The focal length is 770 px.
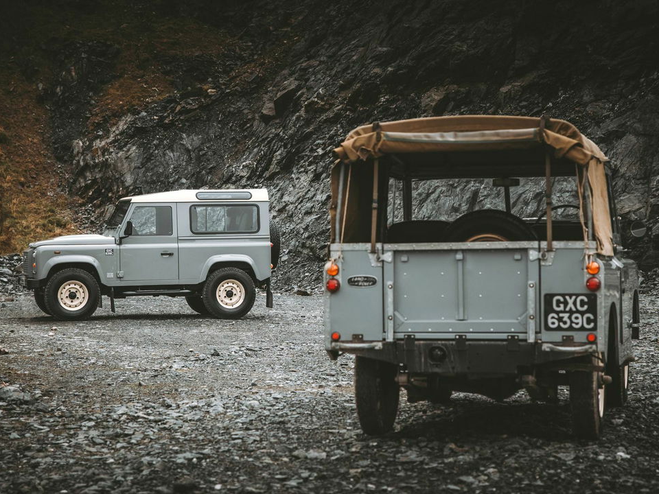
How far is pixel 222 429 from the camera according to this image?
6509 mm

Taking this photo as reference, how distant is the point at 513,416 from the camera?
6.89 meters

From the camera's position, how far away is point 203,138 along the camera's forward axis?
31870 millimetres

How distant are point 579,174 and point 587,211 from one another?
0.32 metres

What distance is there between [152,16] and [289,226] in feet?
63.8

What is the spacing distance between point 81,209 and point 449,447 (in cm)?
2787

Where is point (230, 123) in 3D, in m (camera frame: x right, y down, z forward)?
(-4.16, -5.19, 32.34)

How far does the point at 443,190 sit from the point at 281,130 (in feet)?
62.9

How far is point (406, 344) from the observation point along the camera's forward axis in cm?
581

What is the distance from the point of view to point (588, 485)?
4754mm

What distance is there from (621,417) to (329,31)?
94.4 feet

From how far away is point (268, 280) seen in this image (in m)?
16.7

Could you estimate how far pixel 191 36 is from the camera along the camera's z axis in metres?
38.2

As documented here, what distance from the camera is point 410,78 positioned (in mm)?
27803

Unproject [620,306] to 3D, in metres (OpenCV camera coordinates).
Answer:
(2.53, 0.52, 6.79)

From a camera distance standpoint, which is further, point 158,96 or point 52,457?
point 158,96

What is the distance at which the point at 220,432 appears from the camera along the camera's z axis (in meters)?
6.40

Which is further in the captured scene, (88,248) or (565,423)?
(88,248)

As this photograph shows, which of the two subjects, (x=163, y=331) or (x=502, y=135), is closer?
(x=502, y=135)

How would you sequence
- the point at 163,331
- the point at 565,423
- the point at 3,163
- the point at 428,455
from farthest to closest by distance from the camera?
the point at 3,163, the point at 163,331, the point at 565,423, the point at 428,455

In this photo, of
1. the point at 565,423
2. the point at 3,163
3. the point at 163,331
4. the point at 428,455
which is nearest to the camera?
the point at 428,455

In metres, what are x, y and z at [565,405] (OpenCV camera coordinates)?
(2.27, 1.52, 7.45)

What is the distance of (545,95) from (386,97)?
5705mm
